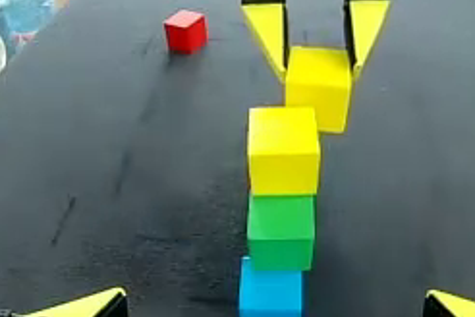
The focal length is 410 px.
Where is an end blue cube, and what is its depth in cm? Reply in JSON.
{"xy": [269, 294], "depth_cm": 18.8}
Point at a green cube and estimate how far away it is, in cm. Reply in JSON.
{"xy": [279, 225], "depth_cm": 18.4}
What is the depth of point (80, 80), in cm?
37.0
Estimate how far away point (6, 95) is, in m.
0.360
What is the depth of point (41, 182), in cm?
27.9
